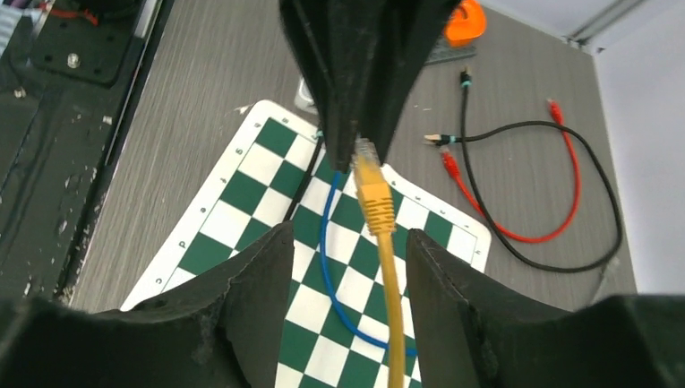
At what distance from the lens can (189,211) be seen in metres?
0.374

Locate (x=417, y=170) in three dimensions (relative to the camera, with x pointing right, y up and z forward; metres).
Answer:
(0.096, 0.030, 0.488)

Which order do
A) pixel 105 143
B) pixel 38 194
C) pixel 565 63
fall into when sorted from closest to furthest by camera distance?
1. pixel 38 194
2. pixel 105 143
3. pixel 565 63

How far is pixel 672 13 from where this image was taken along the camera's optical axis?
61.6 cm

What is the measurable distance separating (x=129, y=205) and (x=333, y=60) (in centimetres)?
29.4

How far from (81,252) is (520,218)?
1.664 feet

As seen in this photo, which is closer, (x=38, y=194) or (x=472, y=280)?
(x=472, y=280)

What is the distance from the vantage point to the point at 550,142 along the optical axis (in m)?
0.597

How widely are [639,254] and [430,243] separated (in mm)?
645

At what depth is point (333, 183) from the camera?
423mm

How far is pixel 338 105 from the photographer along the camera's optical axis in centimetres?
16.1

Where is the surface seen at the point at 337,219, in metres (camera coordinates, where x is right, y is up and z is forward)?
(-0.005, -0.027, 0.426)

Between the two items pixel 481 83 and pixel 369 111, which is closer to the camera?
pixel 369 111

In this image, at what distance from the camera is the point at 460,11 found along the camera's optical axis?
0.572m

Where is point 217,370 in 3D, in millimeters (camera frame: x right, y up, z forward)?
(-22, -31, 69)

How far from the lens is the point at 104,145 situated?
1.201ft

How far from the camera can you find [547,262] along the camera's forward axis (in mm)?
518

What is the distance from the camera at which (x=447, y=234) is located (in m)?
0.473

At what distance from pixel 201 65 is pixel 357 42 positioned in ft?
1.127

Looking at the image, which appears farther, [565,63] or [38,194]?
[565,63]

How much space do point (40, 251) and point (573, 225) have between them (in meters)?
0.635

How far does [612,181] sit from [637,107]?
0.139 metres

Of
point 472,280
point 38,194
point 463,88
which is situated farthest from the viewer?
point 463,88
